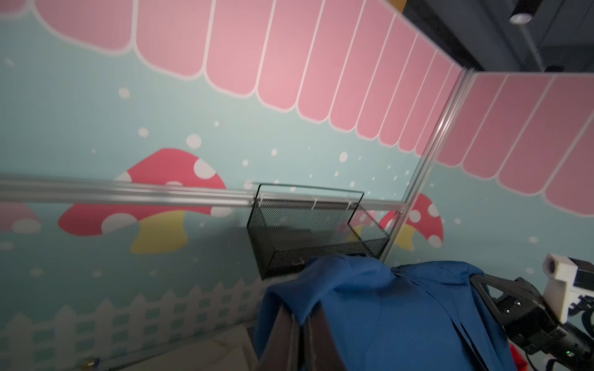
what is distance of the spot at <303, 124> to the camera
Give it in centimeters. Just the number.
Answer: 53.9
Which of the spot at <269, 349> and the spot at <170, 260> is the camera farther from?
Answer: spot at <170, 260>
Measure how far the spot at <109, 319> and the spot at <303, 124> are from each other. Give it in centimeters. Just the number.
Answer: 62.2
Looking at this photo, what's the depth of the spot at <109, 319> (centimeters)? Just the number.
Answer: 46.9
